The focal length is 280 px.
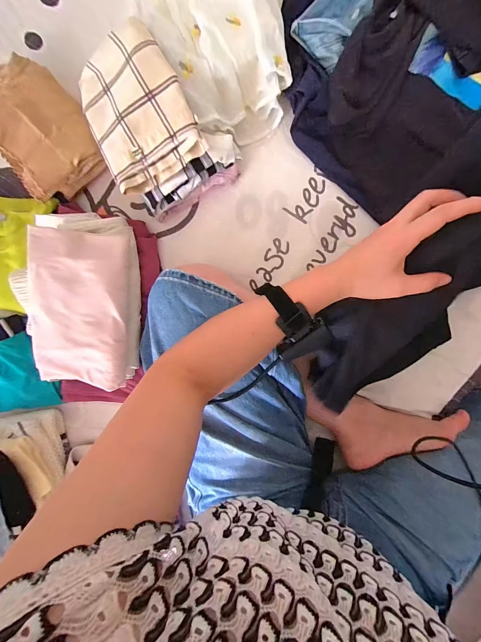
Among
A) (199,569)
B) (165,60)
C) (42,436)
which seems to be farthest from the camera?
(42,436)

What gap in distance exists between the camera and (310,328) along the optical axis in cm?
33.6

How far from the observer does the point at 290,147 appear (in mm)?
430

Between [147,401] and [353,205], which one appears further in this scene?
[353,205]

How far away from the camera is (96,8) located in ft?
1.42

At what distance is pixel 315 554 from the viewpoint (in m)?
0.23

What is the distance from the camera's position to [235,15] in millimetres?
384

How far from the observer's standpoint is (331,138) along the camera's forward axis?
16.08 inches

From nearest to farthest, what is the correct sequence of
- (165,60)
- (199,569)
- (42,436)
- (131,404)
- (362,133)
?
(199,569) → (131,404) → (165,60) → (362,133) → (42,436)

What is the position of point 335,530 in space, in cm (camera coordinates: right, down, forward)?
(9.9, 21.9, 28.9)

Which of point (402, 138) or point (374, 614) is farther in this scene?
point (402, 138)

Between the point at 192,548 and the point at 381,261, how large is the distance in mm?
292

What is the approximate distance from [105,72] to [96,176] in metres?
0.14

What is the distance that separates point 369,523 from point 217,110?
0.62 m

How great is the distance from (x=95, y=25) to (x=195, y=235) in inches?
13.88

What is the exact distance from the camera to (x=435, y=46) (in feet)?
1.24

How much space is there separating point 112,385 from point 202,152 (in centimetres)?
33.7

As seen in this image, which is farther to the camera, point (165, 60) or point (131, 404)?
point (165, 60)

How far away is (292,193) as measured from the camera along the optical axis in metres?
0.44

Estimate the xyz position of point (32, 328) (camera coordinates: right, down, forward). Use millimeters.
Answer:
(-309, 11, 412)

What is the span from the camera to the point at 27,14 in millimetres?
451

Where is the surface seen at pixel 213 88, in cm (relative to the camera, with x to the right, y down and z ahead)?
(-3.7, -32.4, 38.6)

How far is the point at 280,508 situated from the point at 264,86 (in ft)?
1.75
